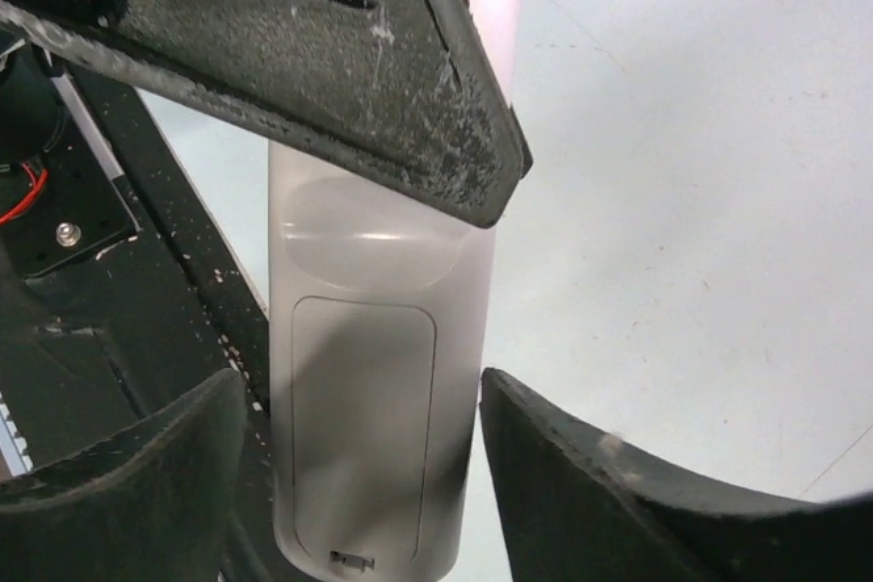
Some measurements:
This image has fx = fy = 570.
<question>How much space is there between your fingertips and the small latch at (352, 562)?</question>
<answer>4.6 cm.</answer>
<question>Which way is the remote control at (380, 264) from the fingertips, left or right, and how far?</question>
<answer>0.3 cm to the right.</answer>
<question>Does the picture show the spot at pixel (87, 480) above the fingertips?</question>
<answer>No.</answer>
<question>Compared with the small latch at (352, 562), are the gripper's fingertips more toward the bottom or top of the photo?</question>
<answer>Top.</answer>
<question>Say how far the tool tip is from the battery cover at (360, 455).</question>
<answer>3.9 cm.</answer>
